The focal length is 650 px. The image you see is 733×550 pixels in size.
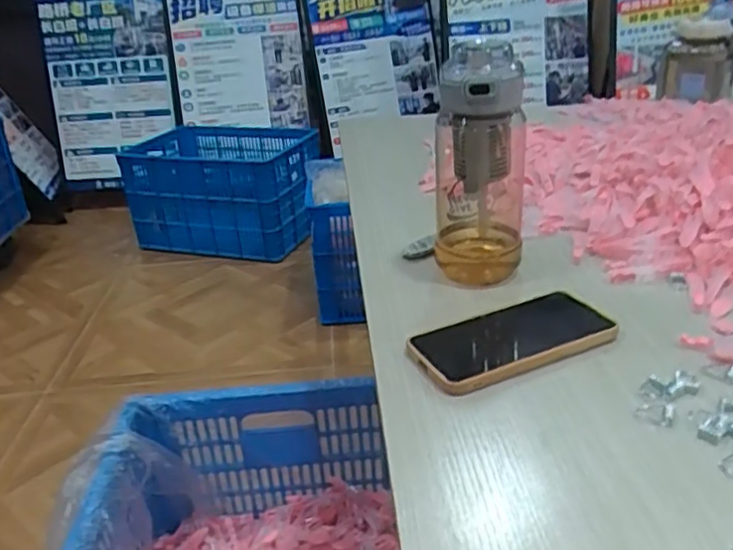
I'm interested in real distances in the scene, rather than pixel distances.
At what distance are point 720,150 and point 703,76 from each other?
471 millimetres

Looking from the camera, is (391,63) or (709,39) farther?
(391,63)

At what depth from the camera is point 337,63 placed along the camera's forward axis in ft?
9.170

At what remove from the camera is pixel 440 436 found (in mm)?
425

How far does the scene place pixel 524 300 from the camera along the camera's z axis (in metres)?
0.563

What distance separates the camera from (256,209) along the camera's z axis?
2.316 metres

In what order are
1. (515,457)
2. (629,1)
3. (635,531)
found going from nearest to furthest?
(635,531) → (515,457) → (629,1)

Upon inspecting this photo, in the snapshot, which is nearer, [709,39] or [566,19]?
[709,39]

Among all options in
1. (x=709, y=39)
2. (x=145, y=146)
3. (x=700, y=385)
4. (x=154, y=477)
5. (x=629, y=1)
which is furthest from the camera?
(x=145, y=146)

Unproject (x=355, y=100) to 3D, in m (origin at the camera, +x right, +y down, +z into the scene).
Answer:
(-0.050, -0.764, 2.845)

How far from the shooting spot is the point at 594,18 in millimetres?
2564

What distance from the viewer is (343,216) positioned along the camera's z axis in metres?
1.763

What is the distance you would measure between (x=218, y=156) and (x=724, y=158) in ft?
7.212

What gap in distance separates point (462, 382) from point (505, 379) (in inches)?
1.33

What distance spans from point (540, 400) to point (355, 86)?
250.7 centimetres

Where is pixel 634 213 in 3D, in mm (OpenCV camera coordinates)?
(282, -64, 683)

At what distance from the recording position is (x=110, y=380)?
1770mm

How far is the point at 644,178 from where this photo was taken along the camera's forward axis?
743 millimetres

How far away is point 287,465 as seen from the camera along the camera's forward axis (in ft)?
3.622

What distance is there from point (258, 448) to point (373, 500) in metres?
0.212

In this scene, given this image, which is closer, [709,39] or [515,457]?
[515,457]

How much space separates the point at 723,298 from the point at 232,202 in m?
1.934

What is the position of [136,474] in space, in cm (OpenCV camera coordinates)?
(-33.7, 29.2, 95.2)
